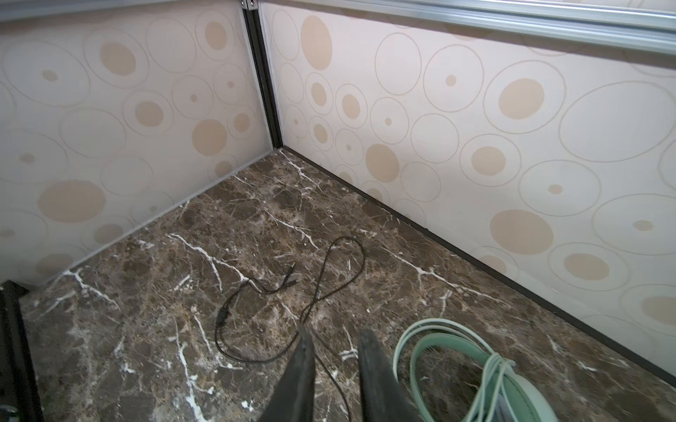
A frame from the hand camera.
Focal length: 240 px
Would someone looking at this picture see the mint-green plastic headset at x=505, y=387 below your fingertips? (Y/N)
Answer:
Y
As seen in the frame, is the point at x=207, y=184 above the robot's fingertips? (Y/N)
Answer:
Y
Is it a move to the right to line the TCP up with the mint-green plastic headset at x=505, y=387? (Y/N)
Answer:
Y
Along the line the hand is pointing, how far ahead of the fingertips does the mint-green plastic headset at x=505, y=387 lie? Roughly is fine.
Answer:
12 cm
